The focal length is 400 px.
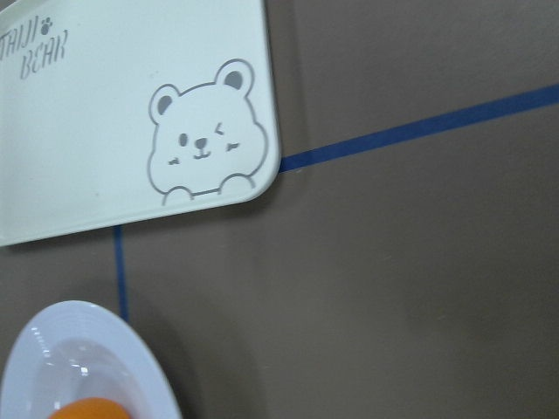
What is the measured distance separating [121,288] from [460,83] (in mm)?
299

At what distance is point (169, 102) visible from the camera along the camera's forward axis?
1.093ft

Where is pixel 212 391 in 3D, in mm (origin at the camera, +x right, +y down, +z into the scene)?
(-48, 132, 290)

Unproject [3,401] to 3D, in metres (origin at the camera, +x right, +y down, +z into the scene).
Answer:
(-0.243, 0.171, 0.353)

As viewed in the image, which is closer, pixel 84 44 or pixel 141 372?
pixel 141 372

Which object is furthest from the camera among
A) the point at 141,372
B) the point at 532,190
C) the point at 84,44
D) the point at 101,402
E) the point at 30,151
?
the point at 30,151

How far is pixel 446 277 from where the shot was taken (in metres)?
0.224

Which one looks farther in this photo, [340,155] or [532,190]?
[340,155]

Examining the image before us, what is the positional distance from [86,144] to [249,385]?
26.5cm

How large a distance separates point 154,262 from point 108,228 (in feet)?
0.210

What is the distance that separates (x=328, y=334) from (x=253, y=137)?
144mm

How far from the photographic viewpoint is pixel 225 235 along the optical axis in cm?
29.7

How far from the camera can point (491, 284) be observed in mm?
213

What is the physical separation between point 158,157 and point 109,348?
0.502 feet

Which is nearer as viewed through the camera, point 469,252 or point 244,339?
point 469,252

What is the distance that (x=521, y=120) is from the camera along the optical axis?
0.212 m

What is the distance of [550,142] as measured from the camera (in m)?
0.205

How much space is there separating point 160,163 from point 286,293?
152 millimetres

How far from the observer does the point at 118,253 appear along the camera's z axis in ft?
1.149

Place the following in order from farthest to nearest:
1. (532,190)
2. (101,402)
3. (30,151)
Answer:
(30,151) > (101,402) > (532,190)

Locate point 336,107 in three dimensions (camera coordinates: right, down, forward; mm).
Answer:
(37, -66, 264)

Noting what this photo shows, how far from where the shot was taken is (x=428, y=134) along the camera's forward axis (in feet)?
0.771

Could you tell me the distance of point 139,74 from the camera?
13.94 inches
